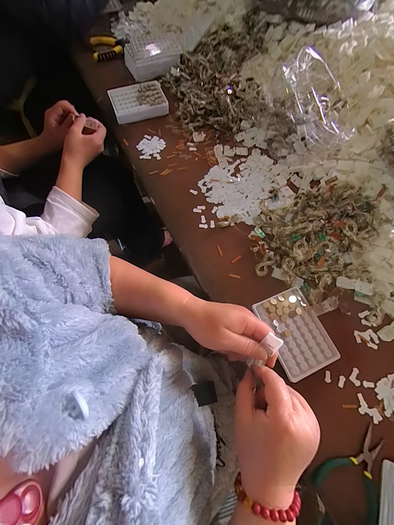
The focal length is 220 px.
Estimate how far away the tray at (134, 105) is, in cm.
53.8
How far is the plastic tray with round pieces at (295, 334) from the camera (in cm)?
36.9
